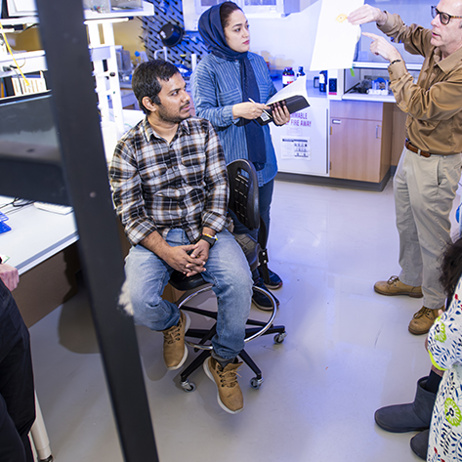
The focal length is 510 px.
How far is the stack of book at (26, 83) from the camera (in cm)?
284.2
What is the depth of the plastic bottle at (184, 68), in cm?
473.4
